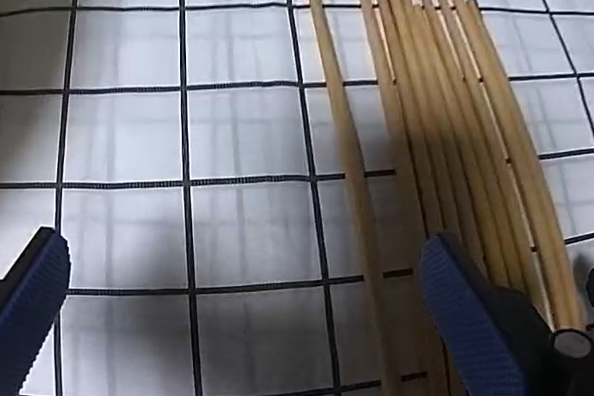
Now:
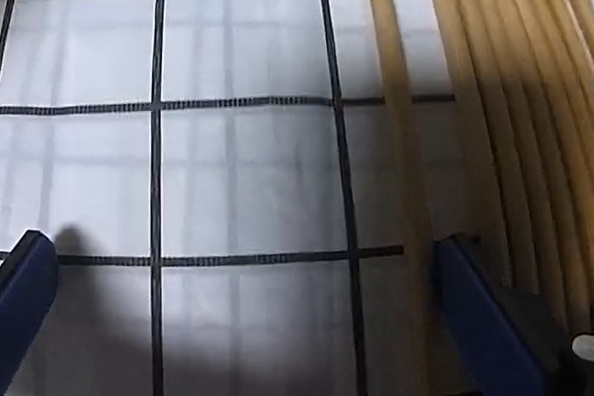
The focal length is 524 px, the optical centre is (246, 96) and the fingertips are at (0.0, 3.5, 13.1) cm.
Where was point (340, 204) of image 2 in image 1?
[316, 248]
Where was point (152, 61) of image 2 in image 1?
[181, 149]
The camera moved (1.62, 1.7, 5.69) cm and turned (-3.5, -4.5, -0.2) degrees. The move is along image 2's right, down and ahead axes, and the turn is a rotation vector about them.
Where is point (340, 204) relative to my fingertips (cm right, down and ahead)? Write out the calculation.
Match in image 1: (316, 248)
Lens distortion: too large to triangulate
Depth ≈ 12.3 cm
Right of the camera = (x − centre x) × depth ÷ focal length = (340 − 246) × 12.3 ÷ 524 = 2.2 cm
Down from the camera = (y − centre y) × depth ÷ focal length = (204 − 96) × 12.3 ÷ 524 = 2.5 cm
From the fingertips = (right, down, depth) − fingertips = (2.2, 2.5, 12.3) − (0.0, 3.5, 13.1) = (2.2, -1.0, -0.8) cm
Between the fingers? maybe
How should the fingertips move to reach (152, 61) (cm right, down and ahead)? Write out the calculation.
Match in image 1: (181, 149)
Lens distortion: small
With the camera's turn undone = (181, 149) rotated by (3.5, 4.5, 0.2) degrees = (223, 116)
Disparity in x = 223 − 152 = 71 px
Pixels from centre = 223 − 246 = -23 px
Depth = (focal length × move right − pixels from centre × move ahead) ÷ disparity = (524 × 1.62 − (-23) × 5.69) ÷ 71 = (848.88 − (-130.87)) ÷ 71 = 979.75 ÷ 71 = 13.8 cm
Right of the camera = (x − centre x) × depth ÷ focal length = (152 − 246) × 13.8 ÷ 524 = -2.5 cm
Down from the camera = (y − centre y) × depth ÷ focal length = (61 − 96) × 13.8 ÷ 524 = -0.9 cm
From the fingertips = (right, down, depth) − fingertips = (-2.5, -0.9, 13.8) − (0.0, 3.5, 13.1) = (-2.5, -4.4, 0.7) cm
Between the fingers? no
